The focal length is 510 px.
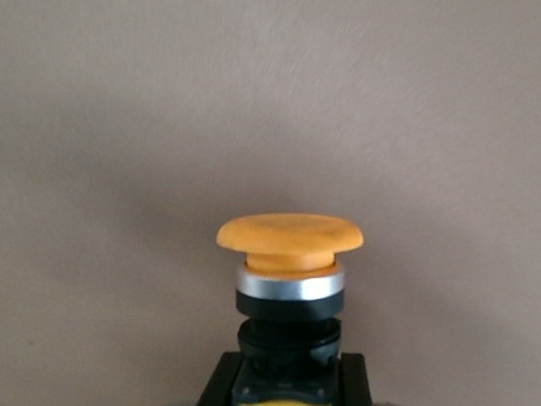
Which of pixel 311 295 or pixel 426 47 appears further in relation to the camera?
pixel 426 47

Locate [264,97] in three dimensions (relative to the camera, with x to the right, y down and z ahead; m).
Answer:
(-0.002, -0.045, 0.215)

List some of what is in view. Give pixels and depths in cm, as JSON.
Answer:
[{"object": "button", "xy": [288, 263], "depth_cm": 13.8}]

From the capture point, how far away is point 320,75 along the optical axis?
0.696 feet

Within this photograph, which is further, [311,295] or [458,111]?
[458,111]

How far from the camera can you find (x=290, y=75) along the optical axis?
213 mm

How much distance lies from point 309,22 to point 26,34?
115 mm

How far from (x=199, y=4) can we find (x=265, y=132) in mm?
58

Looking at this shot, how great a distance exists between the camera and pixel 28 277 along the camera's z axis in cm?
23.1

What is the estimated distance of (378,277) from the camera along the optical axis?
22.4 cm

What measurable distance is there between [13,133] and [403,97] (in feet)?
0.54

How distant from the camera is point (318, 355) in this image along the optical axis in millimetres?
134

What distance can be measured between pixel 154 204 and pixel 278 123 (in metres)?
0.06

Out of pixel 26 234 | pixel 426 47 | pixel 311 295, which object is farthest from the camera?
pixel 26 234

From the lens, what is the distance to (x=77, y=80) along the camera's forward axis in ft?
0.71

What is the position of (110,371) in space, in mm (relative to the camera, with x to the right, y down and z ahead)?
(-71, 76, 236)

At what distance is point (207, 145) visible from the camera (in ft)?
0.72

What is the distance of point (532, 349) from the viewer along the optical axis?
0.739 ft
